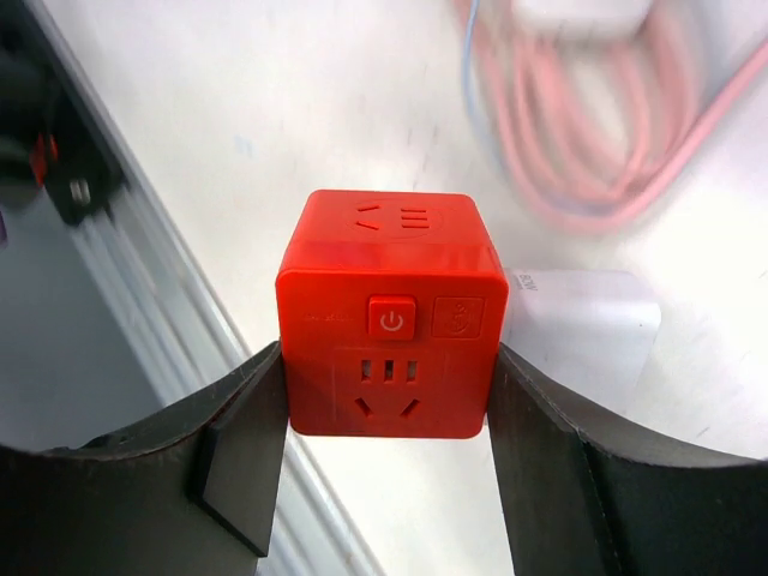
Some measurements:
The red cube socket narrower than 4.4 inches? yes
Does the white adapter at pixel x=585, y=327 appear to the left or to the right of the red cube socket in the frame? right
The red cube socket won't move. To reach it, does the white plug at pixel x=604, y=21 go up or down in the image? down
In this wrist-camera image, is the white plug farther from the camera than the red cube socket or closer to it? farther
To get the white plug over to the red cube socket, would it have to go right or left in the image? left
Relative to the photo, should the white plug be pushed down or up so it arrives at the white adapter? down
